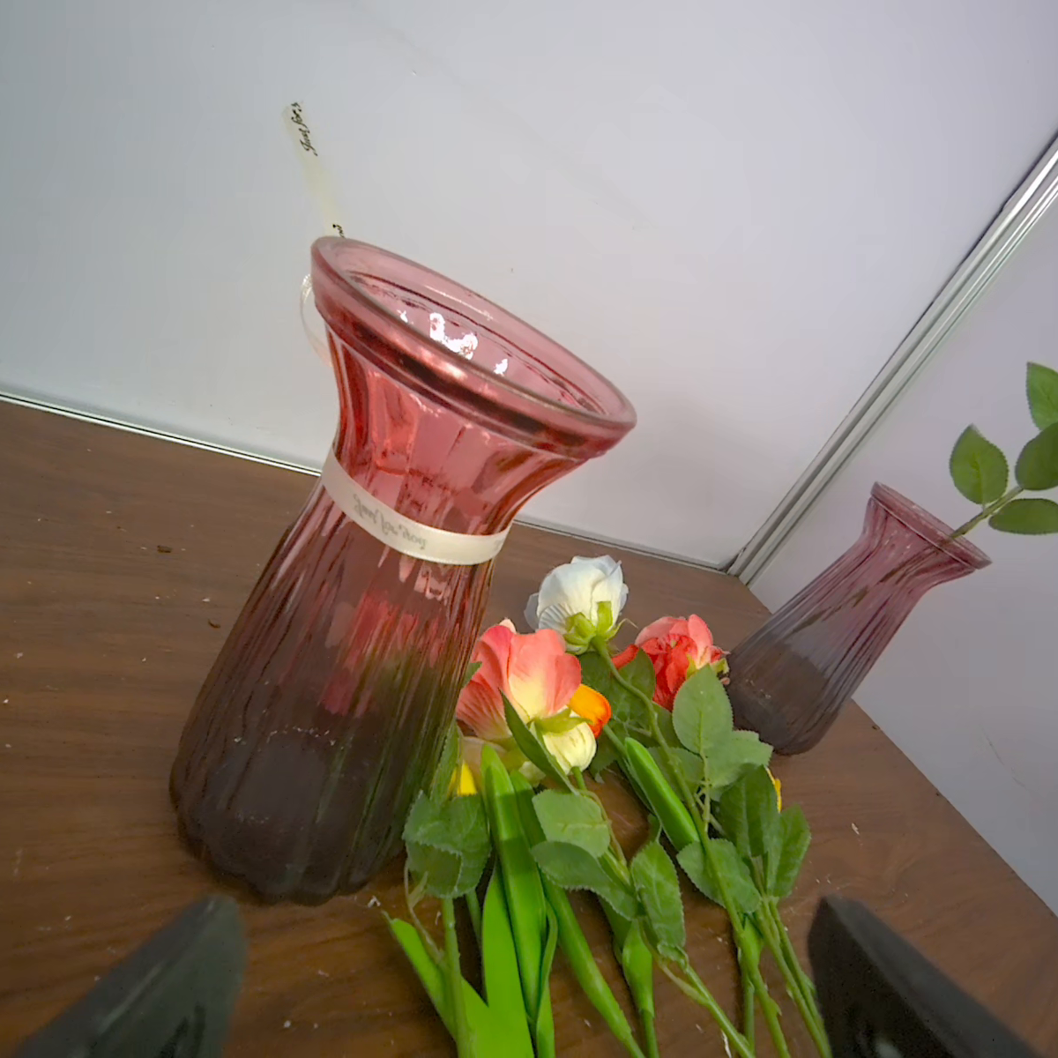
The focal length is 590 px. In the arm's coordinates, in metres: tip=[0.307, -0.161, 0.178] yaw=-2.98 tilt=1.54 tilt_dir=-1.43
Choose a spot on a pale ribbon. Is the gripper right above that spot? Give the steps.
Pale ribbon: pixel (413, 536)
Spot straight below the gripper: below the picture
Offset right in the picture ~ -0.034 m
Offset up in the picture ~ 0.094 m
Picture right, in the arm's axes = (cos(yaw), sin(yaw)) = (cos(-2.98), sin(-2.98)) = (-0.987, -0.161)
Picture up, in the arm's axes = (-sin(yaw), cos(yaw)) = (0.161, -0.987)
Move = offset right * picture right + offset up * picture up = -0.034 * (-0.987, -0.161) + 0.094 * (0.161, -0.987) = (0.049, -0.087) m
Goal = tip + move = (0.307, -0.161) + (0.049, -0.087) = (0.356, -0.248) m
Length of the move = sqrt(0.049**2 + (-0.087)**2) = 0.100 m
Lined up (within 0.02 m)? 0.100 >= 0.02, so no
